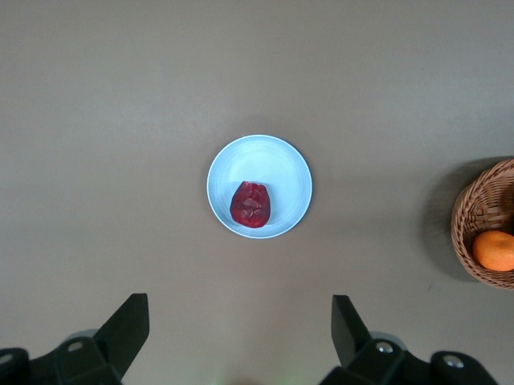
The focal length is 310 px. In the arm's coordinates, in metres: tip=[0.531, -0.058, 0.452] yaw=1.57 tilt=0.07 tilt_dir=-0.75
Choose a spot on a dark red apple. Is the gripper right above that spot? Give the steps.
Dark red apple: at (250, 208)
Spot straight below the gripper: (263, 200)
Offset right in the image ~ -0.023 m
Offset up in the image ~ -0.012 m
Image right, in the arm's axes = (cos(yaw), sin(yaw)) = (cos(1.57), sin(1.57)) = (0.001, 1.000)
Image up, in the arm's axes = (-sin(yaw), cos(yaw)) = (-1.000, 0.001)
Move = offset right * image right + offset up * image up = -0.023 * (0.001, 1.000) + (-0.012) * (-1.000, 0.001) = (0.012, -0.023) m
New position = tip + move = (0.531, -0.058) + (0.012, -0.023) = (0.543, -0.081) m
Length of the move = sqrt(0.012**2 + (-0.023)**2) = 0.026 m
Lined up (within 0.02 m)? 0.026 >= 0.02, so no
